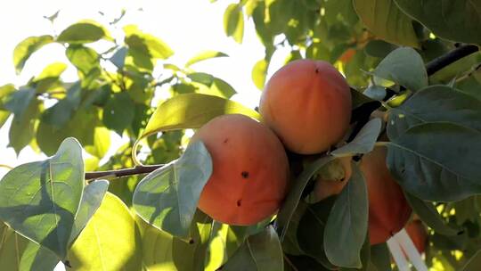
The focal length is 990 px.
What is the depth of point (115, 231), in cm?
68.2
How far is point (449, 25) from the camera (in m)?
0.67
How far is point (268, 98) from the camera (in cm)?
69.1
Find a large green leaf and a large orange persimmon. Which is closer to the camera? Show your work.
Large green leaf: at (191, 112), depth ≈ 70.7 cm
Large orange persimmon: at (242, 170), depth ≈ 63.0 cm
Depths: 63.0 < 70.7
Closer: large orange persimmon
